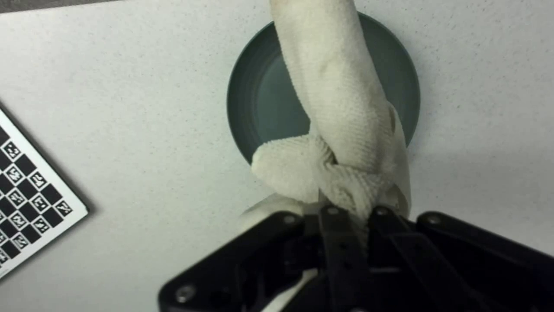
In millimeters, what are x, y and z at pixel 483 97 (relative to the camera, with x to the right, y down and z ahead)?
(277, -80, 428)

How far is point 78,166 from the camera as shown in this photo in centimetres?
52.9

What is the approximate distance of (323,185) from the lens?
14.6 cm

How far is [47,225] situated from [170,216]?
0.735 ft

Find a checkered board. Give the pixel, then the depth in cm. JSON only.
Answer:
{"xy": [26, 195], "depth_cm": 54.8}

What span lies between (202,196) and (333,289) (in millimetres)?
469

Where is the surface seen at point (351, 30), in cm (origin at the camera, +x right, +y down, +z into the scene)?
(3.3, -5.6, 14.2)

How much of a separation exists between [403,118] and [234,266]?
39.1 centimetres

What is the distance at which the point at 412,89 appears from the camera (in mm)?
411

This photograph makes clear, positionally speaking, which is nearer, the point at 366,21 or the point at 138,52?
the point at 366,21

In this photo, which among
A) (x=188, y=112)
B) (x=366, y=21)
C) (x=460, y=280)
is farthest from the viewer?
(x=188, y=112)

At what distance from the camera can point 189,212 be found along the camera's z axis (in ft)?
1.766

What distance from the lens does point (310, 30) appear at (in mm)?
143

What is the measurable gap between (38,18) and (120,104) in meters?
0.158

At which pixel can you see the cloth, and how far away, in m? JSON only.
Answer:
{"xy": [333, 82], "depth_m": 0.143}

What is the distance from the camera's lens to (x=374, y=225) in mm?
119

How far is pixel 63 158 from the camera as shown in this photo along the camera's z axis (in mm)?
527

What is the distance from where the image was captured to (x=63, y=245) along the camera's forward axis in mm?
591

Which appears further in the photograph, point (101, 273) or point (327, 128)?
point (101, 273)
